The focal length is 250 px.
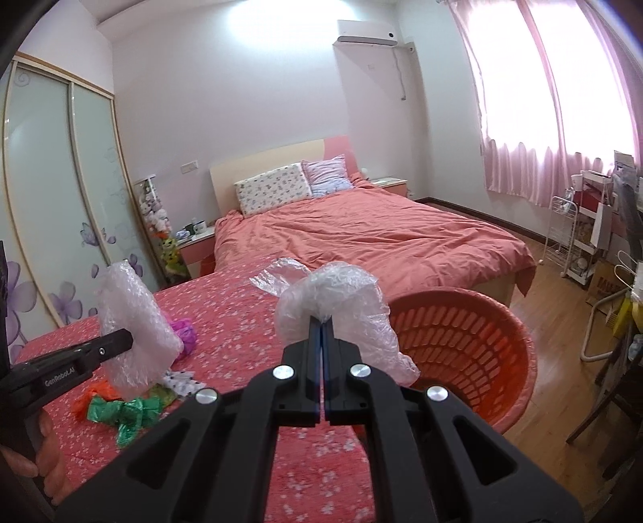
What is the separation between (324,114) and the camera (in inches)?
91.89

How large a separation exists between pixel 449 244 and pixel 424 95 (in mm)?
2593

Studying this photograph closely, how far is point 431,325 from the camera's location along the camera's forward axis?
1.346 feet

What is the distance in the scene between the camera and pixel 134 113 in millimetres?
1646

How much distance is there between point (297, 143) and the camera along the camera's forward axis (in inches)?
93.44

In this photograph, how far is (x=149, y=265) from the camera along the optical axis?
6.864 feet

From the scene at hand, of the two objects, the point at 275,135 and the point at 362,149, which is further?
the point at 362,149

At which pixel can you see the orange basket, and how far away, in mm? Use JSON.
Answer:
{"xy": [473, 346], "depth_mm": 365}

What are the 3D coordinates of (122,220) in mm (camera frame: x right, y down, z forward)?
(-1809, -392, 1695)

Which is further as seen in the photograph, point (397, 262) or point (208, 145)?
point (208, 145)

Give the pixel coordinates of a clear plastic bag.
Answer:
(334, 305)

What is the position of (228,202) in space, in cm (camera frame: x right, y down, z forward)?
(-90.7, -59.3, 226.9)

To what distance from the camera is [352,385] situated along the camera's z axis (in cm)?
7.4

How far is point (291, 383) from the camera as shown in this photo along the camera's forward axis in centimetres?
7.3

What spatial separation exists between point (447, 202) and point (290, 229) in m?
2.23

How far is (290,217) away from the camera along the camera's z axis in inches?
76.25

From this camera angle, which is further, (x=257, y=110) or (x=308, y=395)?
(x=257, y=110)

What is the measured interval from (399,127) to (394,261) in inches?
97.56

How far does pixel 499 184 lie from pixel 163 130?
342.3 cm
